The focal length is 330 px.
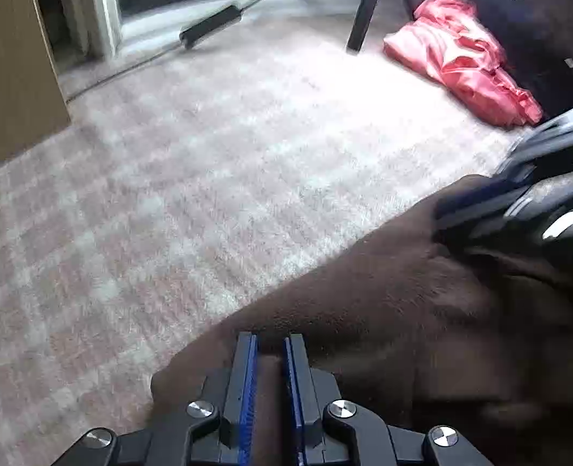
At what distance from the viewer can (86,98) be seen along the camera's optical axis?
0.857 feet

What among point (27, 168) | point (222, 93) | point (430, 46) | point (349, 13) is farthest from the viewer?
point (349, 13)

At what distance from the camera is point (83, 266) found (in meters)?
0.171

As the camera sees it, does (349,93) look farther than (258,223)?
Yes

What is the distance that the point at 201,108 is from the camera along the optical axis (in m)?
0.261

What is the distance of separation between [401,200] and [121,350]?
20.5 centimetres

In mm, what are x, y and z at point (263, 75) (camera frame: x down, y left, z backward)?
(-156, 22, -302)

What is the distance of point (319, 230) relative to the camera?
20.5cm

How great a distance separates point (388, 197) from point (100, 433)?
0.218 m

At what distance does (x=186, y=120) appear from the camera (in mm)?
250

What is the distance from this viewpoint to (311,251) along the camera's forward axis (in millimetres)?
196

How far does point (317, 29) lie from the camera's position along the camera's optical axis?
1.284 ft

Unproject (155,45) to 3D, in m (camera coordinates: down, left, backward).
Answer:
(-0.224, 0.150, -0.325)

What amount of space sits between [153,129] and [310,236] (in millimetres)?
152

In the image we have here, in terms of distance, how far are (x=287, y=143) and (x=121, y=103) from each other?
0.516 feet

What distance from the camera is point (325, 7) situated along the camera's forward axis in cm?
45.4

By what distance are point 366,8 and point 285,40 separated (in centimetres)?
11.0

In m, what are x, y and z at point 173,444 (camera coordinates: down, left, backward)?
(0.047, 0.025, -0.060)

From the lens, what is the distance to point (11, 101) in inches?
6.90

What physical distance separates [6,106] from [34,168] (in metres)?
0.060

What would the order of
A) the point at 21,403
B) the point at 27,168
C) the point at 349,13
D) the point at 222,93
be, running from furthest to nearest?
the point at 349,13 > the point at 222,93 > the point at 27,168 > the point at 21,403

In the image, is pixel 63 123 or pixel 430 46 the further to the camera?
pixel 430 46

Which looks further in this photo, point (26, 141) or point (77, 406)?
point (26, 141)
